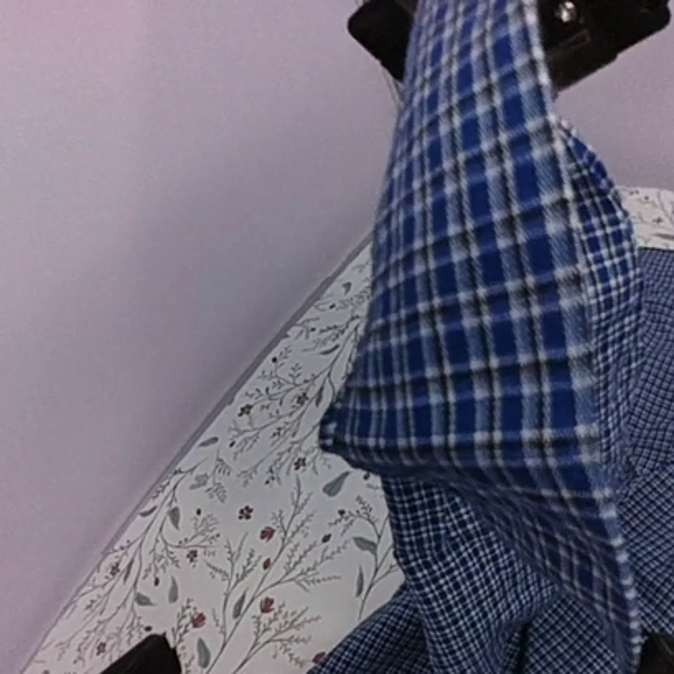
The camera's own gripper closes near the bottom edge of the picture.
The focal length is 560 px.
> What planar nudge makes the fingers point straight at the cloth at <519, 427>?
Right by 1.5 centimetres / up by 4.9 centimetres.
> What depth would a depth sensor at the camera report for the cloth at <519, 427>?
Approximately 7.6 centimetres.
